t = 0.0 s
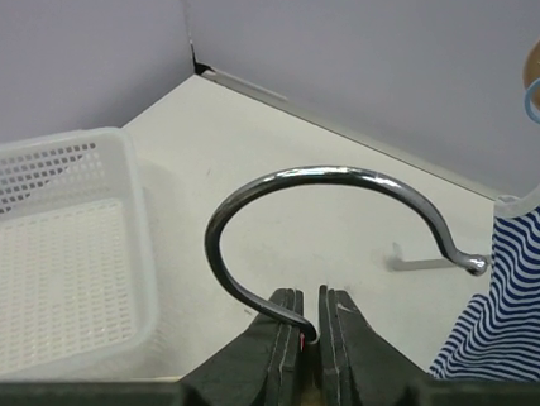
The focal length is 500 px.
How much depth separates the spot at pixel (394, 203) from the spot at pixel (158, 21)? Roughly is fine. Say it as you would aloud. sixteen centimetres
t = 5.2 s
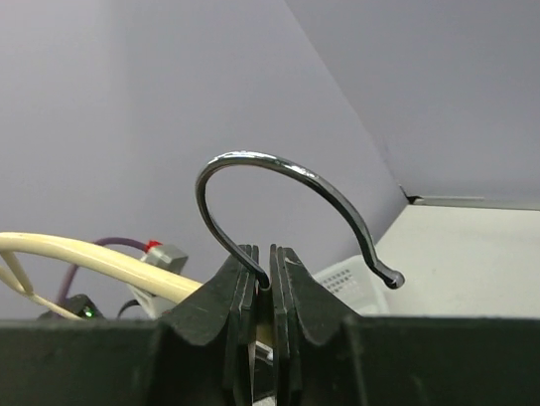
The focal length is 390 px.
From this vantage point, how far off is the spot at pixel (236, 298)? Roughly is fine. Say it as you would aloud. nine centimetres
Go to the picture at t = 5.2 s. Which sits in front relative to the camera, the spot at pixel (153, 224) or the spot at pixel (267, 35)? the spot at pixel (153, 224)
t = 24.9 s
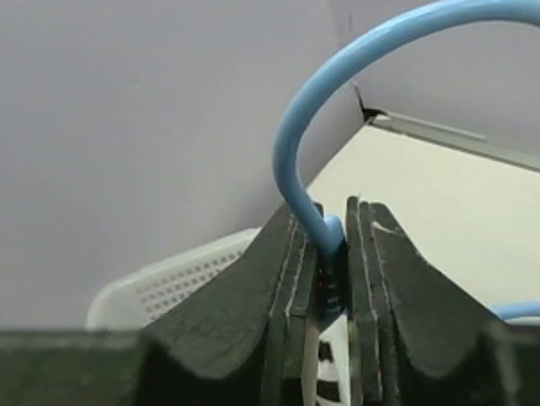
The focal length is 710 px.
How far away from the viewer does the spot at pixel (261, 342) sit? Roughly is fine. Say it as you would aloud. eight centimetres
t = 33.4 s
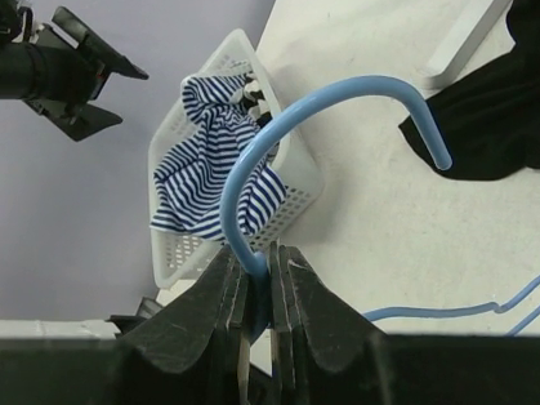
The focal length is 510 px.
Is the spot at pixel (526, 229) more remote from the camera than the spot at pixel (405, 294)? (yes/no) no
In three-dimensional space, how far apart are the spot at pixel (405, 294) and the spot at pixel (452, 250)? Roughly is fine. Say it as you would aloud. six centimetres
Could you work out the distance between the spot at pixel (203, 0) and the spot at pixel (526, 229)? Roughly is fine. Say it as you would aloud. seventy-one centimetres
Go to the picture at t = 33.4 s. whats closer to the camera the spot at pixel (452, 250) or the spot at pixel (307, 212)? the spot at pixel (452, 250)
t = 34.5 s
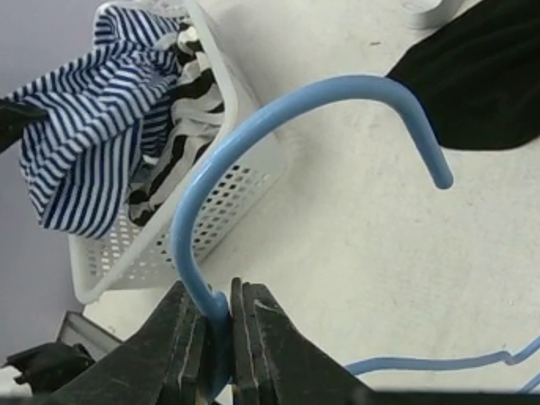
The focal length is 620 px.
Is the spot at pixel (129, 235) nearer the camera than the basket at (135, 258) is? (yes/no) no
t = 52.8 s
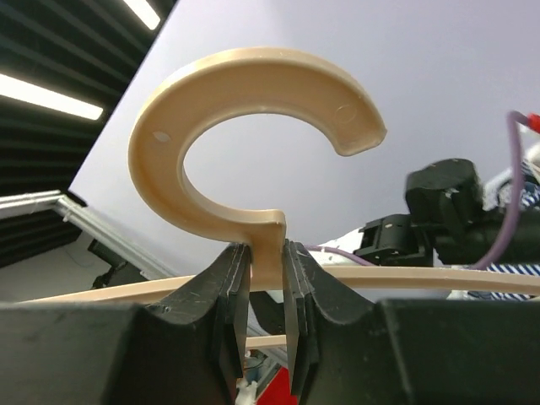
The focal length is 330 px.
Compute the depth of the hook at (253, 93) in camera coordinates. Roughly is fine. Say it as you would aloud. eight centimetres
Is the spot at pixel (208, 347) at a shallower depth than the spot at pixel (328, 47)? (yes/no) yes
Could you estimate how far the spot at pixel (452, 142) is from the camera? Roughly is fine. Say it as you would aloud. seventy-seven centimetres
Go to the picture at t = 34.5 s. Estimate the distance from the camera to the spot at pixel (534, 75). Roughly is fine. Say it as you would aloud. thirty-nine centimetres
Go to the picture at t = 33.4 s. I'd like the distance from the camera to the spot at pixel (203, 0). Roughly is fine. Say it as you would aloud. ninety centimetres
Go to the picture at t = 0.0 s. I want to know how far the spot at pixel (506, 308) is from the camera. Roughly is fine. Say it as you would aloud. thirty-nine centimetres
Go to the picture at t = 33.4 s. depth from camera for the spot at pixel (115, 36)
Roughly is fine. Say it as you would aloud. eighty-two centimetres
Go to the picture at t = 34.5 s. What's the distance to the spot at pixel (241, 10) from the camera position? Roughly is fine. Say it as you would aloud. seventy-six centimetres
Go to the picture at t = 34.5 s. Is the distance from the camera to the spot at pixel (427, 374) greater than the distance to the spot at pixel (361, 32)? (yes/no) no
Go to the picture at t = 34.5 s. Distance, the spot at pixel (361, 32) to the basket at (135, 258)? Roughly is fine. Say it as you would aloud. twenty-nine centimetres
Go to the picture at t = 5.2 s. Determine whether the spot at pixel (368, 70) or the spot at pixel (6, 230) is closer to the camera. the spot at pixel (6, 230)
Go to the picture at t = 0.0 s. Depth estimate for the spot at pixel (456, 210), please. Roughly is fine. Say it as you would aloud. seventy-one centimetres
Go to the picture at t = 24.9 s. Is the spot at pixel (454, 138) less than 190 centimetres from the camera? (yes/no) yes
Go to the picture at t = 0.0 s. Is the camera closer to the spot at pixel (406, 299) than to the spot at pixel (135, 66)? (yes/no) yes
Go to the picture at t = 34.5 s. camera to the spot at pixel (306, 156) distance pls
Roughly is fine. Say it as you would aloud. fifty-seven centimetres
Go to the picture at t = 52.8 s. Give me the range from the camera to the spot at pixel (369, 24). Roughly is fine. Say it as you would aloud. seventy-five centimetres
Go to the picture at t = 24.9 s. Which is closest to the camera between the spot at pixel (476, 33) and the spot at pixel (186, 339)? the spot at pixel (186, 339)
